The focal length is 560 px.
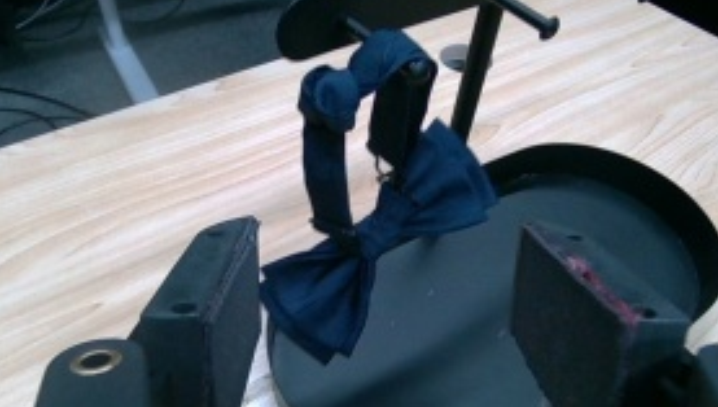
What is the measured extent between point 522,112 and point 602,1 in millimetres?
235

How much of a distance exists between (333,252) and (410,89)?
0.282ft

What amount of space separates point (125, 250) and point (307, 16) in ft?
0.767

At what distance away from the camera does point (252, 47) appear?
1.656 meters

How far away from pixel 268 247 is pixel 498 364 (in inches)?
6.25

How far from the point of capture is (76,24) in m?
1.684

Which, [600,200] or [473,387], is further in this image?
[600,200]

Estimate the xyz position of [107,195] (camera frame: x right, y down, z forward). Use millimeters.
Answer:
(-177, -5, 387)

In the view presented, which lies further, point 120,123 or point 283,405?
point 120,123

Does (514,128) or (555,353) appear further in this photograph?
(514,128)

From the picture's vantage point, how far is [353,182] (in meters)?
0.411

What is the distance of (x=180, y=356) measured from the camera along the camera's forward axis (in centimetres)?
6.9

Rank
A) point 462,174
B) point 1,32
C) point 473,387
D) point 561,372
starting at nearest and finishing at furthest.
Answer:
point 561,372, point 462,174, point 473,387, point 1,32

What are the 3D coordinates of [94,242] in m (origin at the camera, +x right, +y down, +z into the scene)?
(-0.173, 0.025, 0.358)

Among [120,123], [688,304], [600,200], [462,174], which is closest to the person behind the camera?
[462,174]

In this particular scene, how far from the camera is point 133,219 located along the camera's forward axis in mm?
374

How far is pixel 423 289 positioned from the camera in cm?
34.5

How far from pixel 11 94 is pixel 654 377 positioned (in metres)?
1.692

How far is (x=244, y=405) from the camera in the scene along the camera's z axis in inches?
11.45

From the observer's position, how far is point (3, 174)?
39.4 centimetres

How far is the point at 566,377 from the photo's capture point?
8.4cm

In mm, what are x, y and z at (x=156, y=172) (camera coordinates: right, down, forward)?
(-148, -22, 405)

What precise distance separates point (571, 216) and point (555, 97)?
5.70 inches
